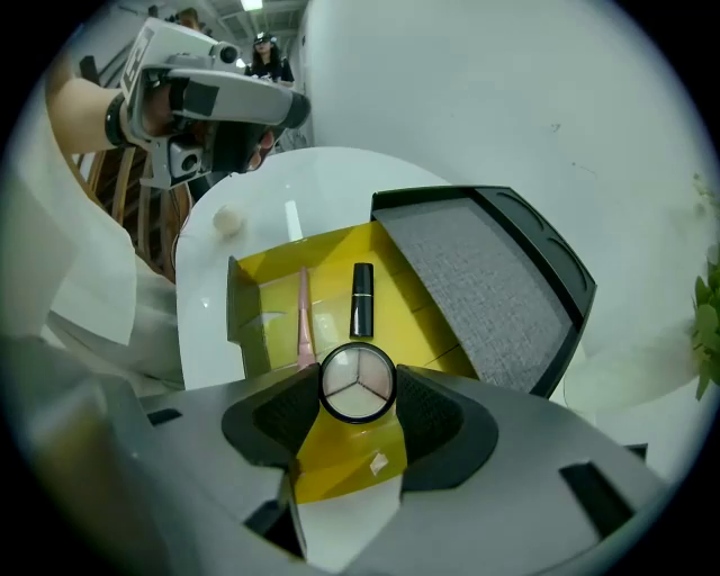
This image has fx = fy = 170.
> Check whether the camera can see a black lipstick.
yes
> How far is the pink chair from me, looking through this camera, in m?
no pink chair in view
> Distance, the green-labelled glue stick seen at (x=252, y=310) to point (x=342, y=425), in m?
no green-labelled glue stick visible
